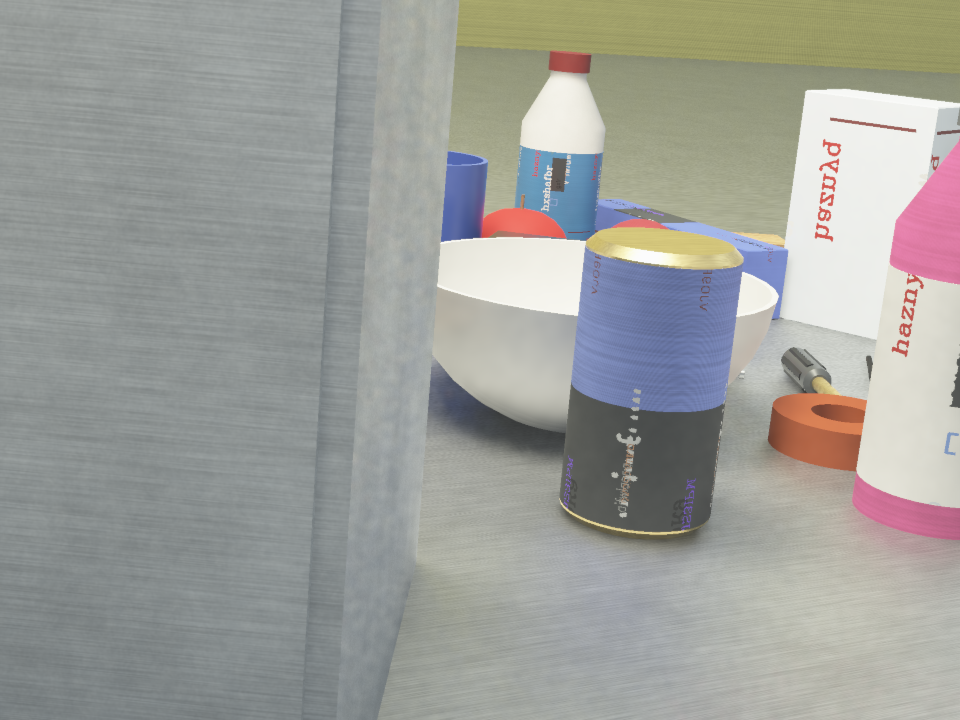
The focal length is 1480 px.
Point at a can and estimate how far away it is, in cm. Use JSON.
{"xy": [649, 381], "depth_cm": 60.0}
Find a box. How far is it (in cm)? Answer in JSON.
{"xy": [855, 200], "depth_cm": 100.8}
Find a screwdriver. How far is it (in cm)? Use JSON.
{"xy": [807, 372], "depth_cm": 85.7}
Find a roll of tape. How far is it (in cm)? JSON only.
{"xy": [818, 429], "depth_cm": 73.4}
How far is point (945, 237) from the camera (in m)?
0.62
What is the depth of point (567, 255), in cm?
86.9
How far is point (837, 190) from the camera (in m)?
1.01
